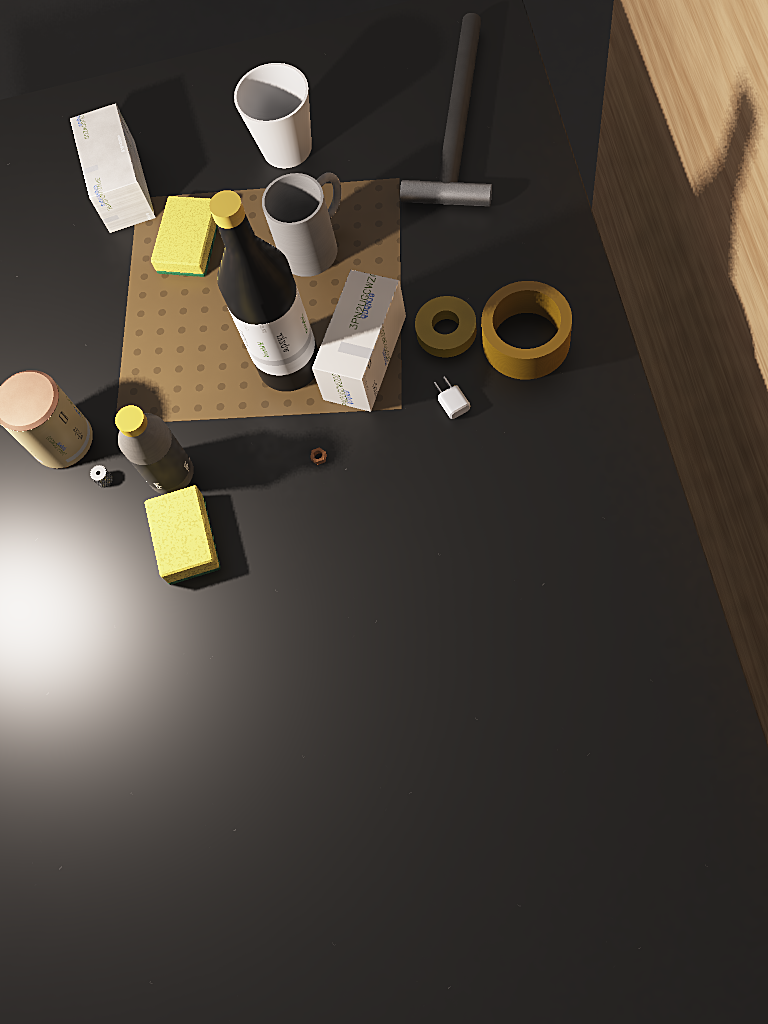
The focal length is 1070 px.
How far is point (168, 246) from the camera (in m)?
1.31
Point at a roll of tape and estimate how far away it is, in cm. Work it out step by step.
Position in the image: (526, 302)
Endpoints: (526, 281), (526, 378)
Apparent size = 378 − 281 = 97 px
Real size ≈ 11.0 cm
Depth = focal length × real size / apparent size = 1070 × 11.0 / 97 = 121.3 cm
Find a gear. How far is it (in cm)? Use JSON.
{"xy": [101, 476], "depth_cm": 121.7}
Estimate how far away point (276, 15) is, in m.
2.40
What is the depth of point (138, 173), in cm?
133.8
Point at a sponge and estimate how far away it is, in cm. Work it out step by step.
Position in the image: (185, 237)
Endpoints: (176, 274), (195, 198)
Apparent size = √((195 − 176)² + (274 − 198)²) = 78 px
Real size ≈ 10.2 cm
Depth = focal length × real size / apparent size = 1070 × 10.2 / 78 = 139.9 cm
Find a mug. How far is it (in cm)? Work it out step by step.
Position in the image: (310, 234)
Endpoints: (301, 174), (301, 275)
Apparent size = 275 − 174 = 101 px
Real size ≈ 11.9 cm
Depth = focal length × real size / apparent size = 1070 × 11.9 / 101 = 126.1 cm
